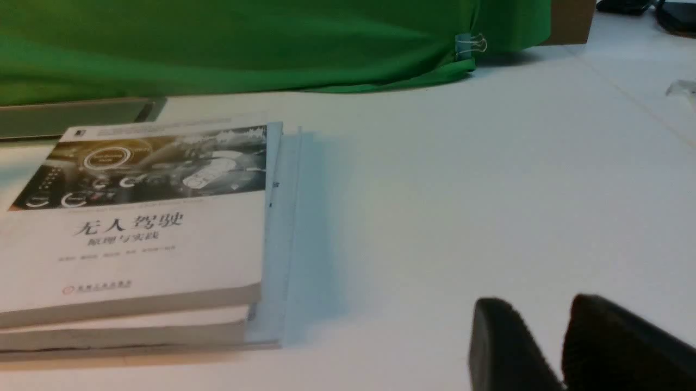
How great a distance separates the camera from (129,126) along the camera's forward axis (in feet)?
1.425

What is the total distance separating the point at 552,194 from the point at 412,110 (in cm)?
18.6

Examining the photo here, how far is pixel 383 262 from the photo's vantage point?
32.6cm

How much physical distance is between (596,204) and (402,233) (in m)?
0.142

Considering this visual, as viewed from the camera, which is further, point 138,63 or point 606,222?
point 138,63

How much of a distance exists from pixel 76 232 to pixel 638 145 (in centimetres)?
43.1

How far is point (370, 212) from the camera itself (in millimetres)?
372

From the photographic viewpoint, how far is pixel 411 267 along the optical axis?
0.320m

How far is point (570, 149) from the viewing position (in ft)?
1.378

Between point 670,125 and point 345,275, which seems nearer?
point 345,275

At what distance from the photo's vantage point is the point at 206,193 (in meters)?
0.342

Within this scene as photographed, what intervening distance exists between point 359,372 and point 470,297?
0.269 feet

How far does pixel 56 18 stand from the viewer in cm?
53.4

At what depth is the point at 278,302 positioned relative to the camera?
0.299 m

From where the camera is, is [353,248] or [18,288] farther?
[353,248]

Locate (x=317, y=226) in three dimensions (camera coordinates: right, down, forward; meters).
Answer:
(-0.030, 0.016, 0.363)

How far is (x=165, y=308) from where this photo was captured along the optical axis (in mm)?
265

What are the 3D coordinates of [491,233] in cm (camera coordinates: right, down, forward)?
(9.2, 2.0, 34.1)

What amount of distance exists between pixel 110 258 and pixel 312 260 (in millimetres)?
123

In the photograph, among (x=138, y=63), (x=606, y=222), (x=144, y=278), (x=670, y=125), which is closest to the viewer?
(x=144, y=278)

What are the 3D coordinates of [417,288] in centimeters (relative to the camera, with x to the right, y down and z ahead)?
(3.6, 5.2, 30.5)

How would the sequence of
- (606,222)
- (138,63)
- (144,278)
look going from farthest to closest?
1. (138,63)
2. (606,222)
3. (144,278)

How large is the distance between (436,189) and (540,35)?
0.909ft
